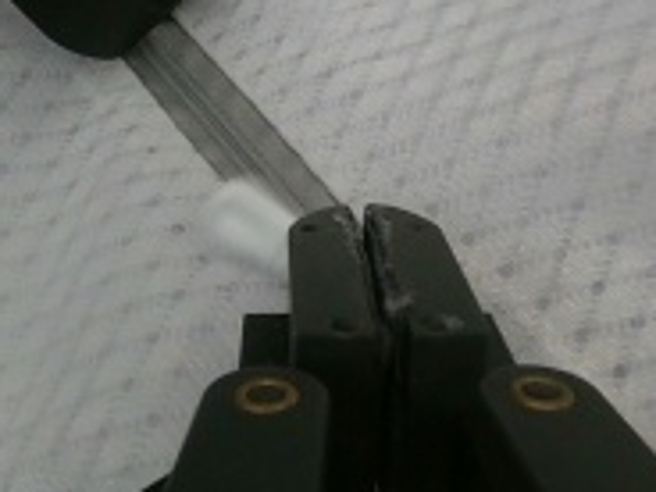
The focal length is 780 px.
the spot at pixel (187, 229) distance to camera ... 12.3 centimeters
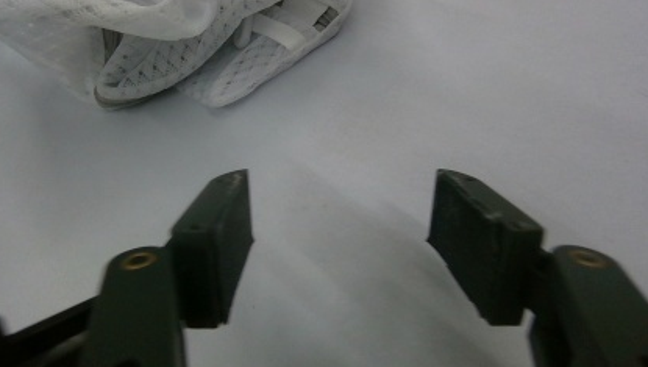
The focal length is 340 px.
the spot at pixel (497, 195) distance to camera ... 8.0 centimeters
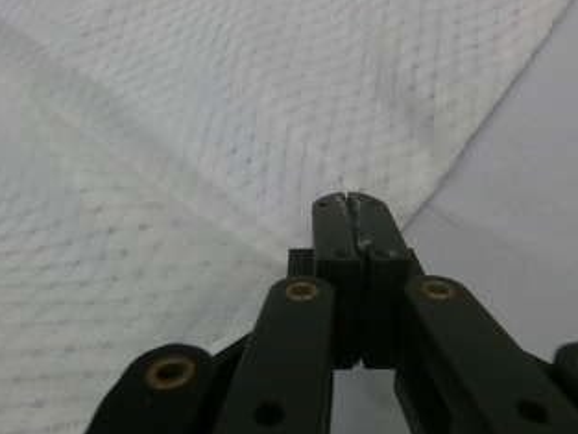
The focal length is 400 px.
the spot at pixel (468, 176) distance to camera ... 11.4 centimeters
